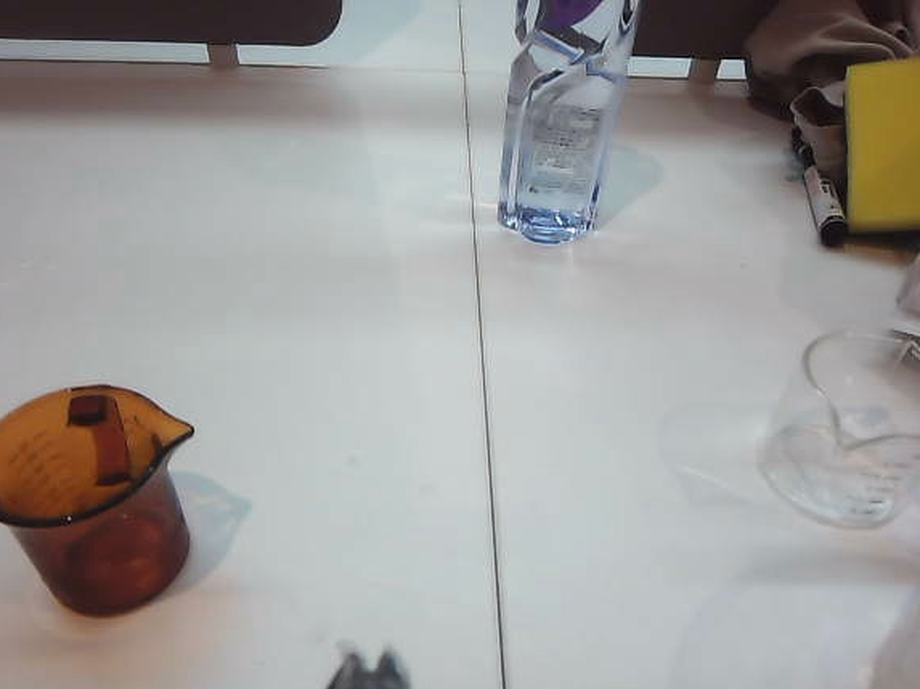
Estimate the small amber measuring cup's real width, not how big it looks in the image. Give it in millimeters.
78 mm
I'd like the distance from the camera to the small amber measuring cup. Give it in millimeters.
266 mm
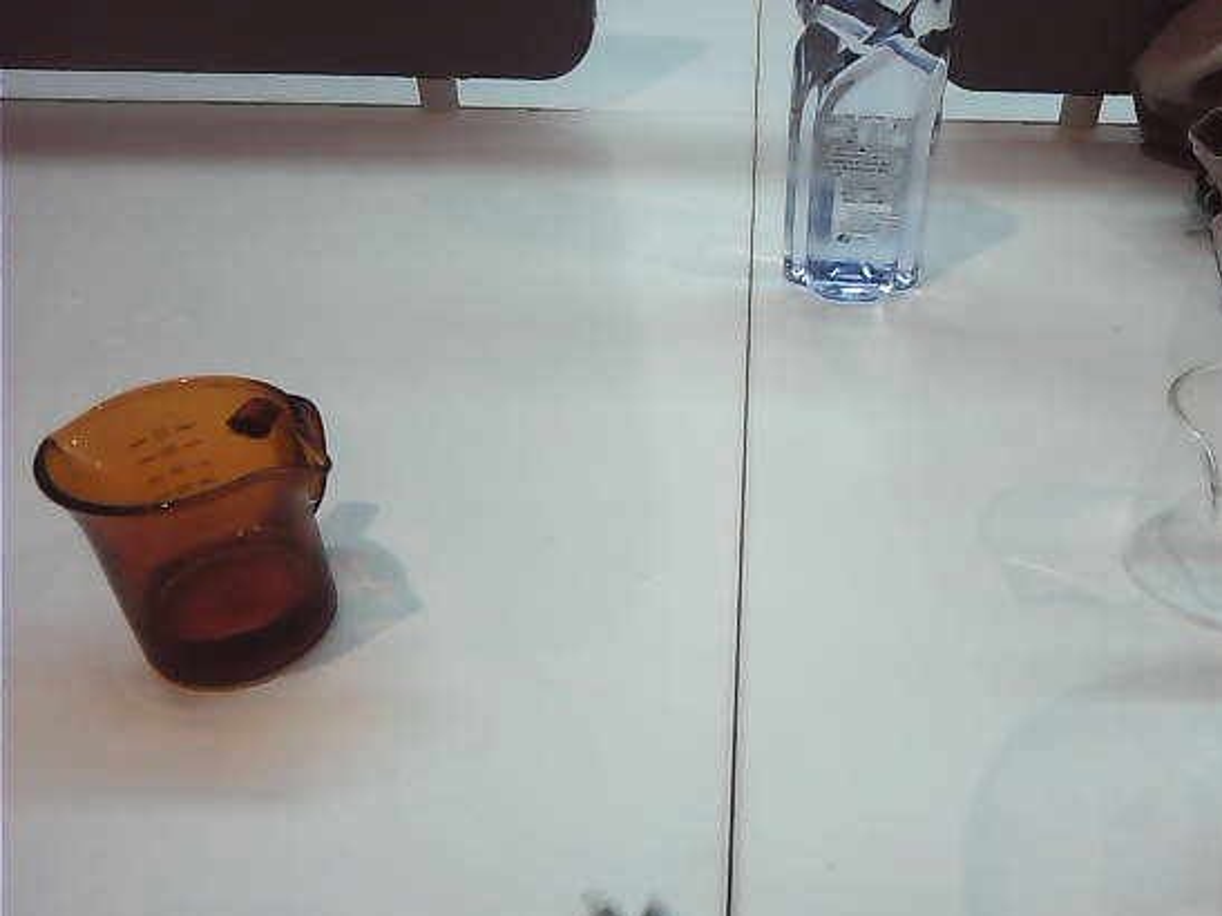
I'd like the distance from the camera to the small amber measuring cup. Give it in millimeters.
254 mm
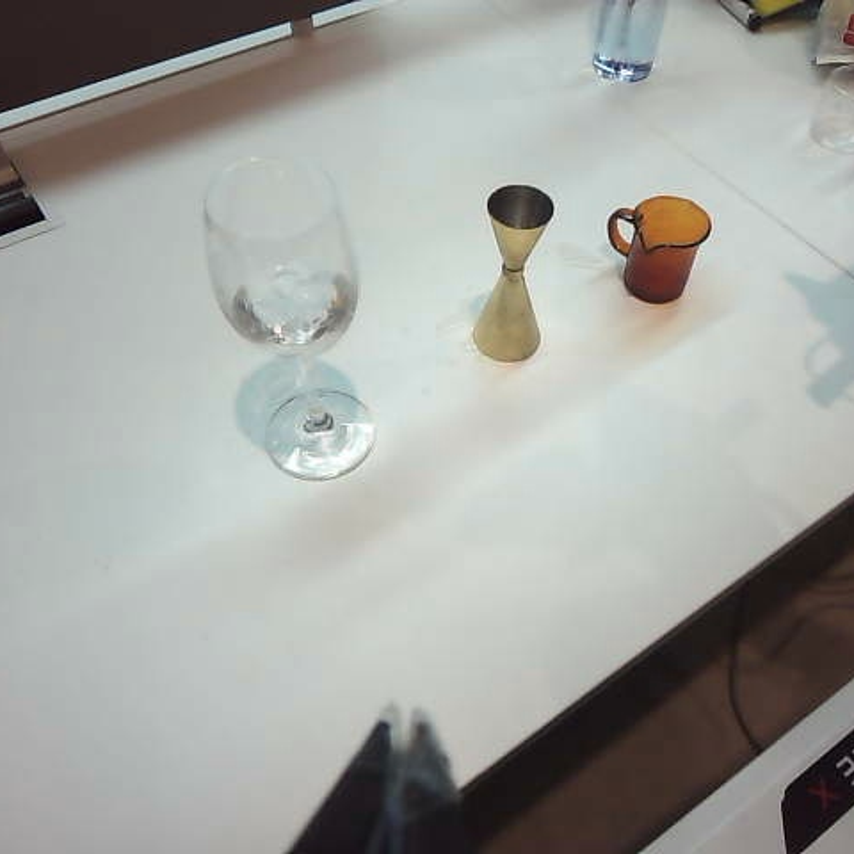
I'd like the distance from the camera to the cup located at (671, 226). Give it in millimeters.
617 mm
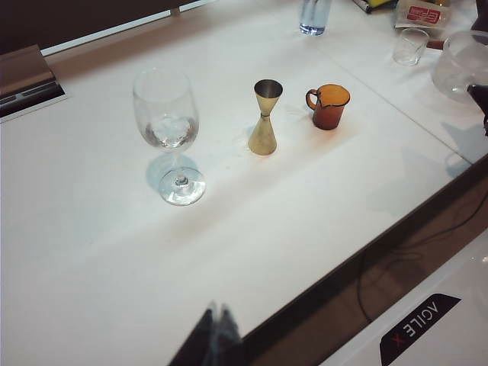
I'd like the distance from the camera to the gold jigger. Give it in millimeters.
526 mm
